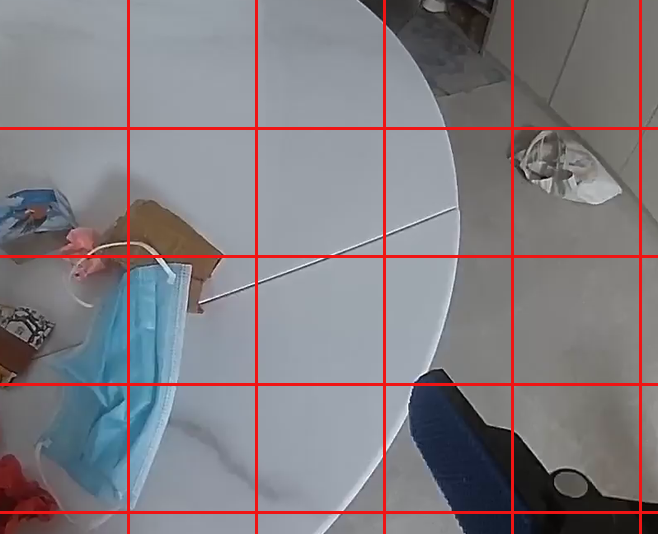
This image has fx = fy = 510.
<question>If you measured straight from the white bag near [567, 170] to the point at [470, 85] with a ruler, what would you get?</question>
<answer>around 56.1 centimetres</answer>
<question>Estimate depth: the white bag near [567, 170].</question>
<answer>around 156.9 centimetres</answer>
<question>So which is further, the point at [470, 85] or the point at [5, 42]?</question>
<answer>the point at [470, 85]</answer>
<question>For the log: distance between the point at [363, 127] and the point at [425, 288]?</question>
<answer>around 19.3 centimetres</answer>
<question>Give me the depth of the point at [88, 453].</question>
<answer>around 27.8 centimetres</answer>
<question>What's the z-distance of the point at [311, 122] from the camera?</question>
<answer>around 50.8 centimetres</answer>
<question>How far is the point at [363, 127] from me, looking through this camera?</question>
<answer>around 51.2 centimetres</answer>
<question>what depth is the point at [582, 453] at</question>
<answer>around 111.2 centimetres</answer>
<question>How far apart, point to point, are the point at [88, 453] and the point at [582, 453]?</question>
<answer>around 121.2 centimetres</answer>
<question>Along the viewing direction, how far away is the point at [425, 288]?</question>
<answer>around 41.1 centimetres</answer>
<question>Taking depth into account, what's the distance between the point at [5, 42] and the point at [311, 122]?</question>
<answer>around 46.0 centimetres</answer>
